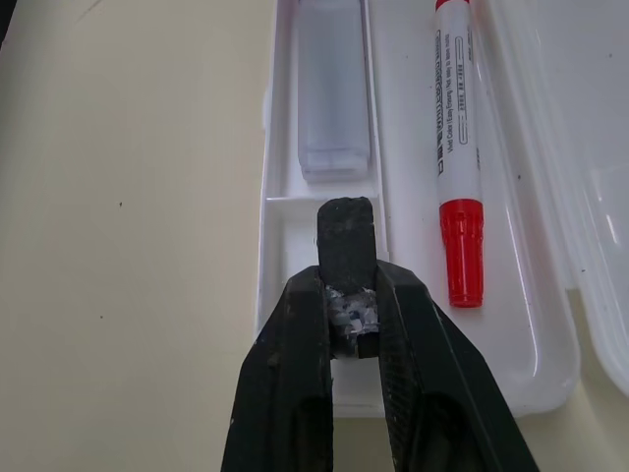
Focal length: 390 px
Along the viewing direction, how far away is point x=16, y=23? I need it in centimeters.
Looks like 19.4cm.
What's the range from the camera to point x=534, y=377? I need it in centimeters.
Approximately 11.1cm.
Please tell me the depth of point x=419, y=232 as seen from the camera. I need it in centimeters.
Somewhere near 13.1cm.
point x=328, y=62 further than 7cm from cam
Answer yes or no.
yes
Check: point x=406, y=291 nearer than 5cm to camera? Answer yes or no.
no
